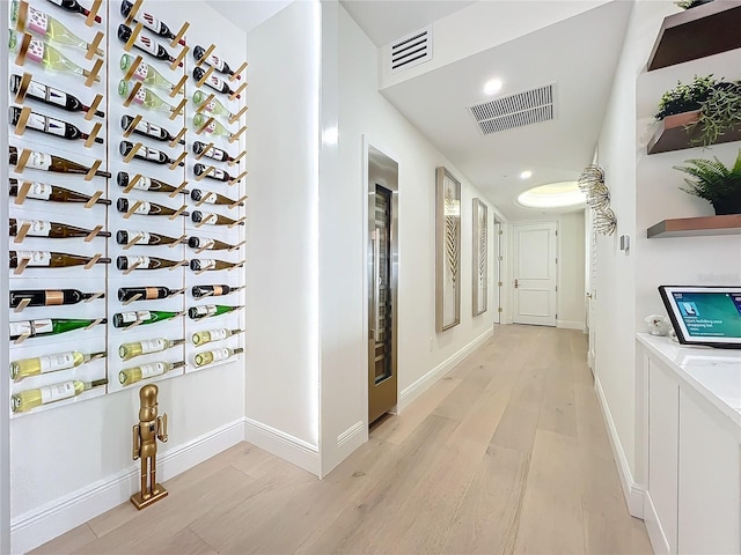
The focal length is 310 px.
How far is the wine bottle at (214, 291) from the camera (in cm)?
195.3
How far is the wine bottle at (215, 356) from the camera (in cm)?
199.4
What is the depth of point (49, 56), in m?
1.340
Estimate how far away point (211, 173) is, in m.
1.980
